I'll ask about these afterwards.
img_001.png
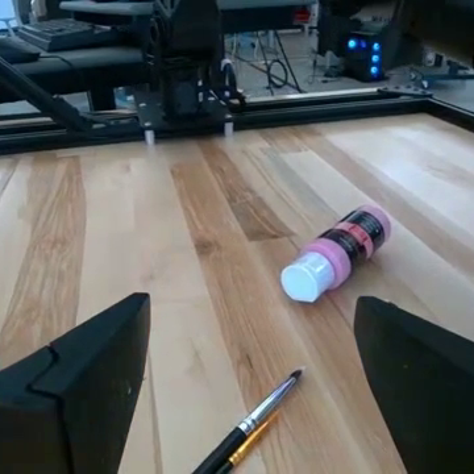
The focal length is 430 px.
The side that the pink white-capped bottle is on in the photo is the right.
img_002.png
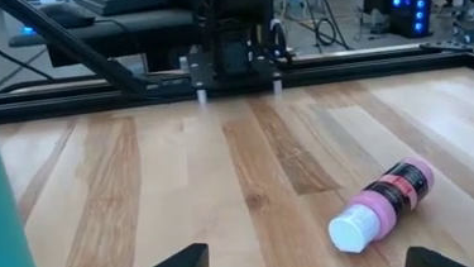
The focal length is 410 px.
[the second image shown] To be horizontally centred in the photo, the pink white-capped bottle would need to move left.
